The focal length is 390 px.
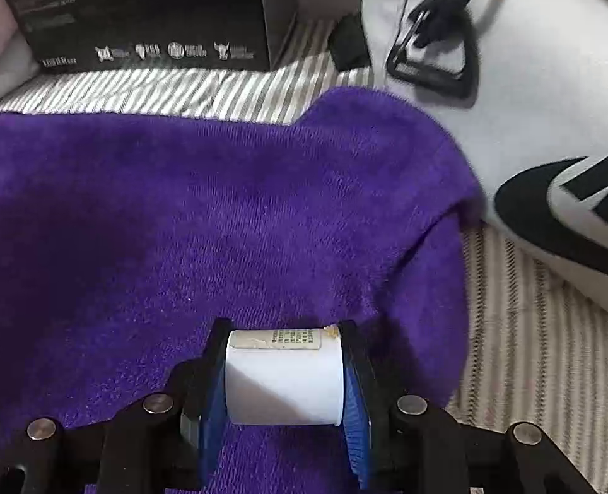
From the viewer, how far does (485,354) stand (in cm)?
14.5

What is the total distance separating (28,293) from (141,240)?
6.8 centimetres

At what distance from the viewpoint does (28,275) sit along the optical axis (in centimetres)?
16.2

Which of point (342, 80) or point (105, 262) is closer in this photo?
point (105, 262)

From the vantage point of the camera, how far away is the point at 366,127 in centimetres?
15.2

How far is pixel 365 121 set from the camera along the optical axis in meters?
0.153

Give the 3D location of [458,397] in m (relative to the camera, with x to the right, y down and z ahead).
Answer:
(0.061, 0.059, 0.137)

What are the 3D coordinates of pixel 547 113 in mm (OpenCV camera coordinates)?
(81, -43, 105)

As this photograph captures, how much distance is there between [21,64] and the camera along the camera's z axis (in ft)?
0.798

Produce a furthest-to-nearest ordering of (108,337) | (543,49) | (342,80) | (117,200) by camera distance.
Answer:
(342,80) → (117,200) → (108,337) → (543,49)

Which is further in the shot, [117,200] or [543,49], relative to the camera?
[117,200]

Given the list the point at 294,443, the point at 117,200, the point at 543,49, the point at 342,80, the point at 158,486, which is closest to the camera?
the point at 158,486

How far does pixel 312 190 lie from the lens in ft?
0.523

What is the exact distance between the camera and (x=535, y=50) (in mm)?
96

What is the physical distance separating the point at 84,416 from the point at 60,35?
0.265 metres

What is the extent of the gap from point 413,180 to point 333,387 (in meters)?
0.080

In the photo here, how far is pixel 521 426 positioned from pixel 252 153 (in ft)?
0.455

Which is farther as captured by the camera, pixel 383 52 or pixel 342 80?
pixel 342 80

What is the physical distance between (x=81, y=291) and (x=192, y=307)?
5.7cm

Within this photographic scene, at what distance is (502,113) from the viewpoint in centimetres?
11.7

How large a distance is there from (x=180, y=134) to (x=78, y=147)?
2.56 inches

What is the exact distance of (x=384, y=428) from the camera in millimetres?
71

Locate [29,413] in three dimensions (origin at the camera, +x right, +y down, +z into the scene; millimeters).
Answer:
(-119, 75, 129)
